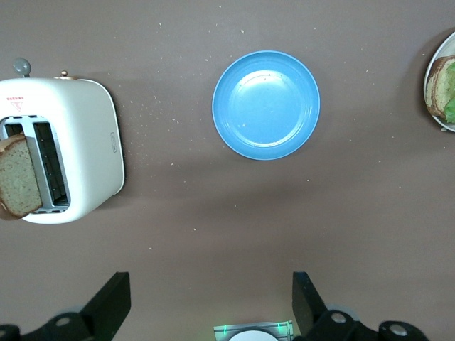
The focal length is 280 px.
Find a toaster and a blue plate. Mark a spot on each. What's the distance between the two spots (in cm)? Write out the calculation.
Toaster: at (64, 114), depth ≈ 39.0 cm
Blue plate: at (266, 103), depth ≈ 52.3 cm
Difference across the image ≈ 30.9 cm
Depth difference = 52.3 - 39.0 = 13.3 cm
Straight-line distance = √(difference across the image² + depth difference²) = √(30.9² + 13.3²) = 33.6 cm
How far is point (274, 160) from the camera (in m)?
0.562
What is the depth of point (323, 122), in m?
0.539
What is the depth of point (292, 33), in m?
0.496
